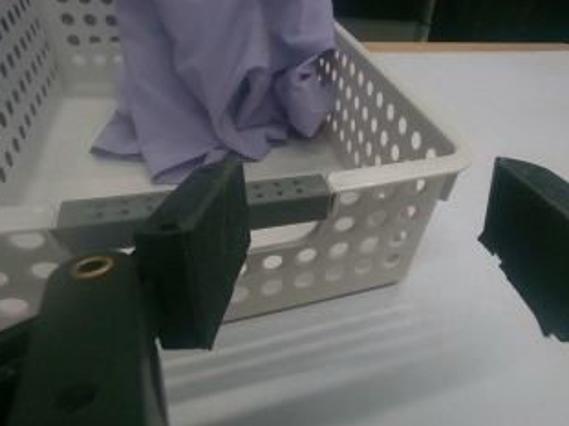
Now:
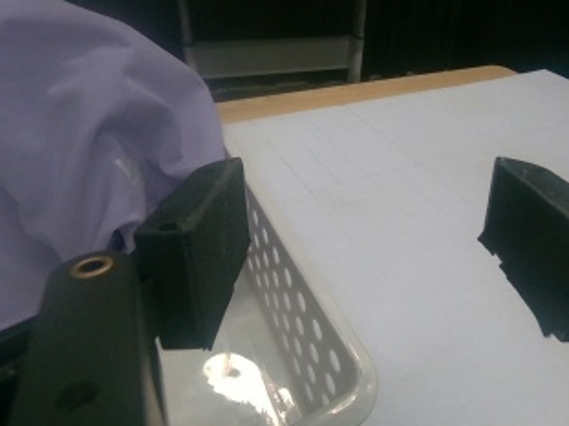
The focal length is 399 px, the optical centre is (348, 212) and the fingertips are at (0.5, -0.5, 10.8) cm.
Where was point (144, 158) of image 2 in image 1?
[271, 31]
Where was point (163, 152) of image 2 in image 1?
[286, 26]
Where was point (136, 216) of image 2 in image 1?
[263, 63]
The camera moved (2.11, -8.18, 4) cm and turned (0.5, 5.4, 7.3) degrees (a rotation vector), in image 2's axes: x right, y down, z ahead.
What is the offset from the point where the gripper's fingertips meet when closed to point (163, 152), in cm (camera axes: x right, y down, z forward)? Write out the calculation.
In image 1: (286, 26)
Lens distortion: small
Without the rotation = (286, 26) rotated by (-0.5, -5.4, -7.3) degrees = (224, 38)
Shift in y = 38 - 152 = -114 px
Pixels from centre = 38 - 212 = -174 px
Depth = (focal length * move down - pixels from centre * move ahead) / shift = (399 * (-8.18) - (-174) * 4) / (-114) = (-3263.82 - (-696)) / (-114) = -2567.82 / (-114) = 22.5 cm
Right of the camera = (x - centre x) * depth / focal length = (163 - 348) * 22.5 / 399 = -10.4 cm
Down from the camera = (y - centre y) * depth / focal length = (152 - 212) * 22.5 / 399 = -3.4 cm
Offset = (right, down, depth) - fingertips = (-10.4, -3.4, 22.5) - (0.5, -0.5, 10.8) = (-10.9, -2.9, 11.7) cm
Would the fingertips close on that exact spot? no
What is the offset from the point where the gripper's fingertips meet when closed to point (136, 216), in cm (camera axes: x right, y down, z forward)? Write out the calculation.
In image 1: (263, 63)
Lens distortion: small
Without the rotation = (263, 63) rotated by (-0.5, -5.4, -7.3) degrees = (204, 78)
Shift in y = 78 - 216 = -138 px
Pixels from centre = 78 - 212 = -134 px
Depth = (focal length * move down - pixels from centre * move ahead) / shift = (399 * (-8.18) - (-134) * 4) / (-138) = (-3263.82 - (-536)) / (-138) = -2727.82 / (-138) = 19.8 cm
Right of the camera = (x - centre x) * depth / focal length = (136 - 348) * 19.8 / 399 = -10.5 cm
Down from the camera = (y - centre y) * depth / focal length = (216 - 212) * 19.8 / 399 = 0.2 cm
Offset = (right, down, depth) - fingertips = (-10.5, 0.2, 19.8) - (0.5, -0.5, 10.8) = (-11.0, 0.7, 9.0) cm
Would the fingertips close on that exact spot? no
